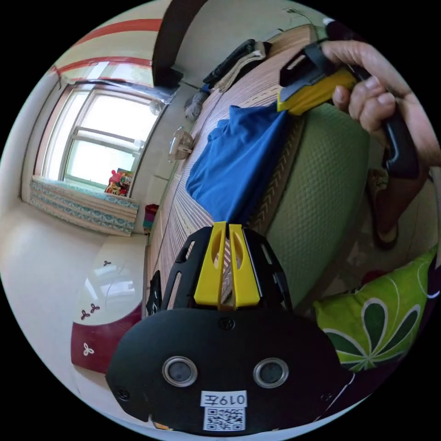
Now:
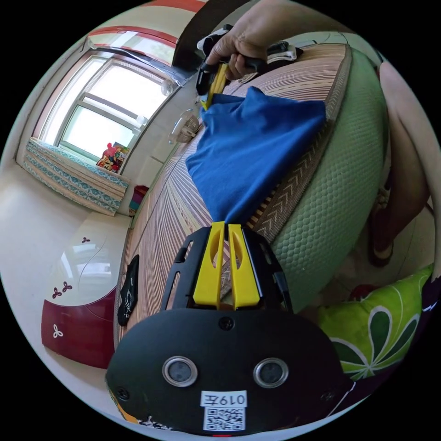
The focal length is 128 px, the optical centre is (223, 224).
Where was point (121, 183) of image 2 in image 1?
[132, 206]
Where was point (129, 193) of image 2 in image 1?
[141, 213]
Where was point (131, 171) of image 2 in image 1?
[139, 192]
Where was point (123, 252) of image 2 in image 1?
[144, 269]
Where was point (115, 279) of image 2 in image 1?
[139, 295]
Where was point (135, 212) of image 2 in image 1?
[149, 229]
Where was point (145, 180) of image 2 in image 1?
[154, 199]
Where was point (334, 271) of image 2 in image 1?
[317, 268]
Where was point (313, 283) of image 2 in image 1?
[298, 280]
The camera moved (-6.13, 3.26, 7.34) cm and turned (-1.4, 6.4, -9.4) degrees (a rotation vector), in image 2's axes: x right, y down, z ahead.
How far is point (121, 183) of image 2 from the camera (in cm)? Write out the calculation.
In image 1: (132, 206)
Lens distortion: too large to triangulate
Estimated depth ≈ 237.5 cm
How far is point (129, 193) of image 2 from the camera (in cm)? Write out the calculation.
In image 1: (141, 213)
Lens distortion: too large to triangulate
Estimated depth ≈ 270.0 cm
